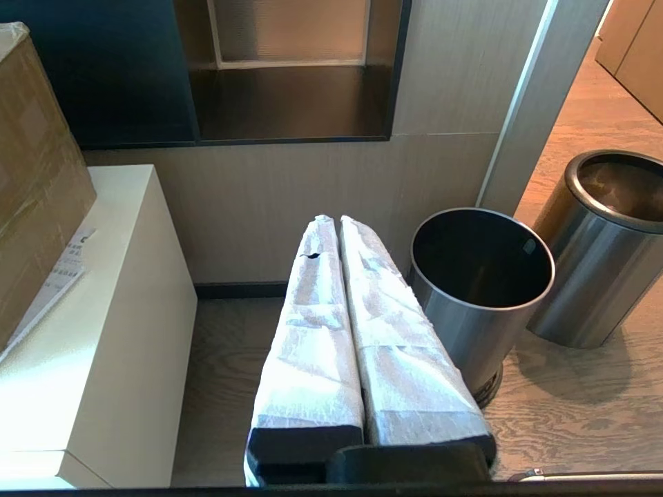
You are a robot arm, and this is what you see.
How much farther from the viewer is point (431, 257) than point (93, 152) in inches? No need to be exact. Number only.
5
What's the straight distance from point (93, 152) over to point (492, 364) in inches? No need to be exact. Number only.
27
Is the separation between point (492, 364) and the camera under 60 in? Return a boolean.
true
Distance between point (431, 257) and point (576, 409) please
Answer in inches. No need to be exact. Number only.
15
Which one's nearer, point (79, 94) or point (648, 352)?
point (79, 94)
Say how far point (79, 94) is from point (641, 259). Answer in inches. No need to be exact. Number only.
34
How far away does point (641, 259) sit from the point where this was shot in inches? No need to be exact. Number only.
29
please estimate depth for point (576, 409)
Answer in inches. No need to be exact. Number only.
32
